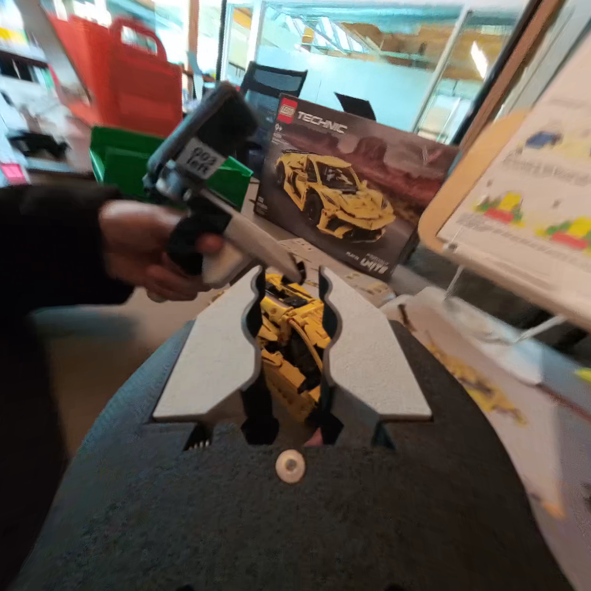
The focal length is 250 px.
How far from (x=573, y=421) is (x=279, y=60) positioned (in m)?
6.303

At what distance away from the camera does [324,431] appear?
8.89 inches

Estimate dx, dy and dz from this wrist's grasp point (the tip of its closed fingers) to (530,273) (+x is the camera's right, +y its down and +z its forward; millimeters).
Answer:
(327, -16, 191)

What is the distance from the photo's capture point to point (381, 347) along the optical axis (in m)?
0.082

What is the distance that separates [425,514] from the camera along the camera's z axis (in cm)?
4.3

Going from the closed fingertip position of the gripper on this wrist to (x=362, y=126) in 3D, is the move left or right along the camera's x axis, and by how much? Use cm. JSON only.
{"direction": "right", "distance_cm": 12.7}

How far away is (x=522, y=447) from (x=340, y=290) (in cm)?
33.7

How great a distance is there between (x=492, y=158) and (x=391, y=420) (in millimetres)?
493

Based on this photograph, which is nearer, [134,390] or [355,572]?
[355,572]

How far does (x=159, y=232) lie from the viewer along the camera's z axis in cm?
20.1

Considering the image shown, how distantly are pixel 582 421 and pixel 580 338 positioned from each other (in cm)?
166.7

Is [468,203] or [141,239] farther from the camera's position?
[468,203]

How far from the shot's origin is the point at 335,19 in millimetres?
4026

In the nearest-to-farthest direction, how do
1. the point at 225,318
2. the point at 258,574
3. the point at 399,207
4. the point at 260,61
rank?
the point at 258,574 → the point at 225,318 → the point at 399,207 → the point at 260,61

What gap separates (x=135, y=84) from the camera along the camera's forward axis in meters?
0.797

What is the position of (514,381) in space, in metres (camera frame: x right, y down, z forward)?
(0.329, 0.130, 0.372)

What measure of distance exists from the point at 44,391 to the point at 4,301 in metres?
0.108

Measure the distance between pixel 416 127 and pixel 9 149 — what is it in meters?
4.134

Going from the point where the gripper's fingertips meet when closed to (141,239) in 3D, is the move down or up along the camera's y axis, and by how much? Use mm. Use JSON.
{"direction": "up", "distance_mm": 32}

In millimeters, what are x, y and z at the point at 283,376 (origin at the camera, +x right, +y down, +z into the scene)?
(-11, 74, 228)

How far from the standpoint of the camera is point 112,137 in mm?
555

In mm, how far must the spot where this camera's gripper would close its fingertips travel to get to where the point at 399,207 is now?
405

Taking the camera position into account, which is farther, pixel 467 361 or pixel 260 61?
pixel 260 61

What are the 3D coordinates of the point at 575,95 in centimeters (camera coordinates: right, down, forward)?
(38.6, -27.6, 34.2)

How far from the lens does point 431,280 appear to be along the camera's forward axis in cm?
247.0

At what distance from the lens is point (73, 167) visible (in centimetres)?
52.5

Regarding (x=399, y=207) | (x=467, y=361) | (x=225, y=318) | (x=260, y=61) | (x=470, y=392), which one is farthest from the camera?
(x=260, y=61)
